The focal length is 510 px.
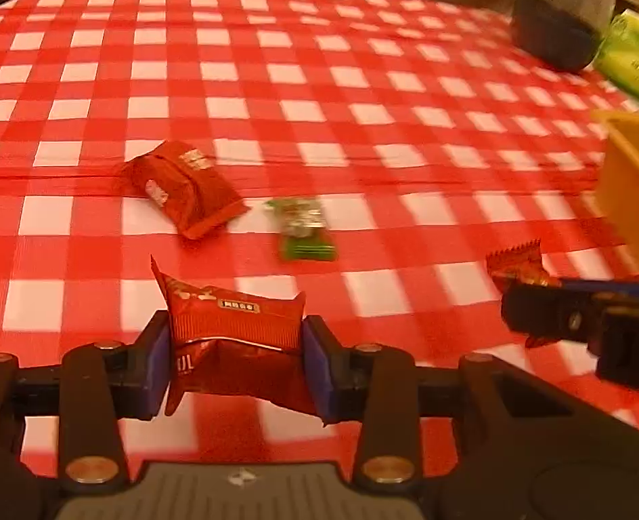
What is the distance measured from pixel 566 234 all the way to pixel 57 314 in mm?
314

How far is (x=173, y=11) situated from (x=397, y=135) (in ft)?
0.856

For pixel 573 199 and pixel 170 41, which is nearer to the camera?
pixel 573 199

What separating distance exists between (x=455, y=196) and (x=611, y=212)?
0.138 m

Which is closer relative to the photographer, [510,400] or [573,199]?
[510,400]

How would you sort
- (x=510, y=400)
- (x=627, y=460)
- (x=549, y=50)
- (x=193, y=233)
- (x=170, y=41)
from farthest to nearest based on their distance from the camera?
(x=549, y=50), (x=170, y=41), (x=193, y=233), (x=510, y=400), (x=627, y=460)

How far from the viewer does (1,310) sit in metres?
0.194

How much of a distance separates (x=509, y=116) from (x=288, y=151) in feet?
0.755

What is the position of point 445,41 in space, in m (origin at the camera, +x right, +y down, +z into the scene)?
(0.146, -0.233, 0.507)

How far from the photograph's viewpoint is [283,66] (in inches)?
15.45

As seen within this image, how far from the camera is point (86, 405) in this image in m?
0.075

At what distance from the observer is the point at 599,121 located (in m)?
0.312

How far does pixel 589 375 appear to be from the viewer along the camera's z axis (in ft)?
0.803

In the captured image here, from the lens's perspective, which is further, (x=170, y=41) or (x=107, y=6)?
(x=107, y=6)

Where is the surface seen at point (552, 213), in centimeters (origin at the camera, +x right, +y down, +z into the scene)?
(16.8, -2.9, 33.4)

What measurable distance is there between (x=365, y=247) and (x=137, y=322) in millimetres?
126

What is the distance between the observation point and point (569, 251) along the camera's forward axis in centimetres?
31.1

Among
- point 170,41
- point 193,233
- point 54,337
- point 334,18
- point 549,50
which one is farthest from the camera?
point 549,50

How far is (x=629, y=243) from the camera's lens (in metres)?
0.328

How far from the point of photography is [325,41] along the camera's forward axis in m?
0.437

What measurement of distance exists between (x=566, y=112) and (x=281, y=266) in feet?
1.240

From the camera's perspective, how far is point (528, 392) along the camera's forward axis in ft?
0.290

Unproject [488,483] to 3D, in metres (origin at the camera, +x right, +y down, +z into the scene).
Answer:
(0.024, 0.030, 0.061)
